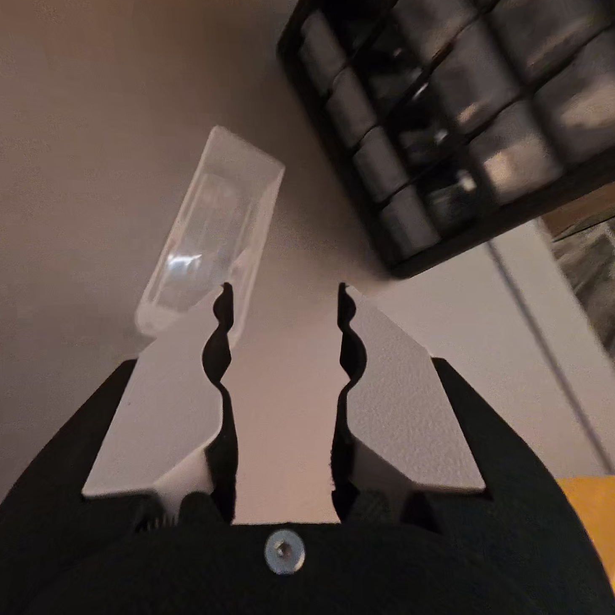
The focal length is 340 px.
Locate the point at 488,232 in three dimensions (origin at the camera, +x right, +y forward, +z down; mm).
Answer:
(131, 258, -54)

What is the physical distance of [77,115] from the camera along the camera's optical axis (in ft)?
0.731

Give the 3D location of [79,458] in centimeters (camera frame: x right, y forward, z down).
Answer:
(-4.5, 6.4, 3.0)

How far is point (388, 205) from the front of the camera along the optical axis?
321mm

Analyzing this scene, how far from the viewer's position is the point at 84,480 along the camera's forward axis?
0.061 metres

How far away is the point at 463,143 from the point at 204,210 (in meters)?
0.198

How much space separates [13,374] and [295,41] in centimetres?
35.9

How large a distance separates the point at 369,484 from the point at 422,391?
26 millimetres

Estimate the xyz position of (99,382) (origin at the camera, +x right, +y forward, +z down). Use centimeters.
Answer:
(-11.7, 18.3, 4.2)

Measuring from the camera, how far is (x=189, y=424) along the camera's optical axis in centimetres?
7.2

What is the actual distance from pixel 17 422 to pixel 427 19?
357mm

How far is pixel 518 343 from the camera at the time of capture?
436 mm

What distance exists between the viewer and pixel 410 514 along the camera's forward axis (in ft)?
0.214

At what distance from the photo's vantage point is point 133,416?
0.074 m

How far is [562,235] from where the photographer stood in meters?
2.520

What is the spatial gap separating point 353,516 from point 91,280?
0.662ft

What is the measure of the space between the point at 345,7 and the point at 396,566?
0.375 meters

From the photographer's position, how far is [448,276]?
0.399 m
